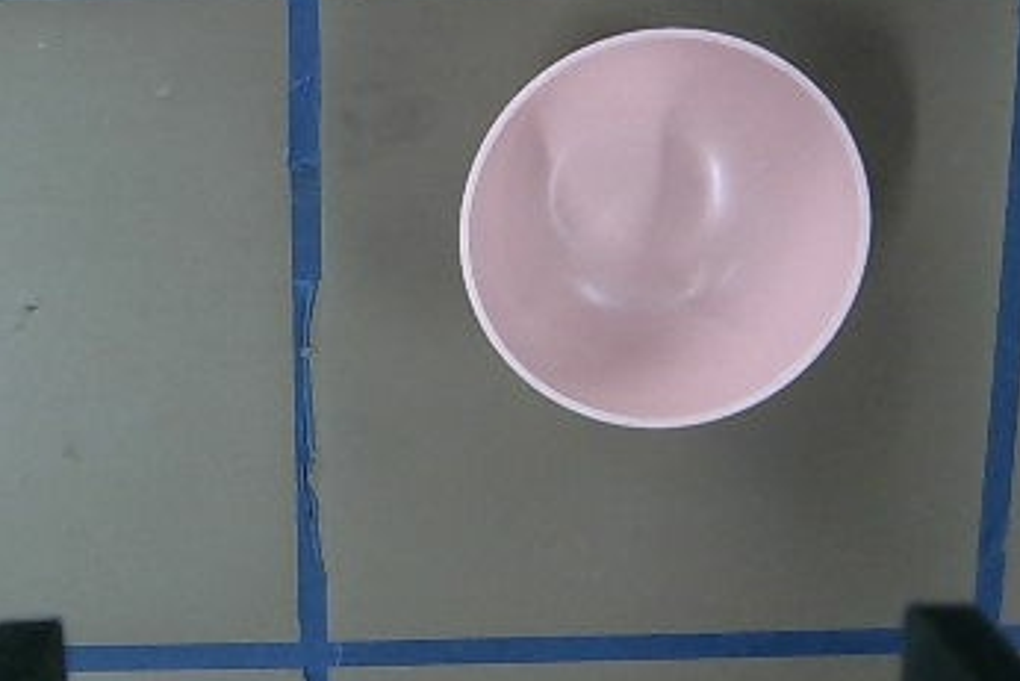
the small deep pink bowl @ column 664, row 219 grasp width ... 11.8 cm
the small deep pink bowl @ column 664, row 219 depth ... 44.6 cm
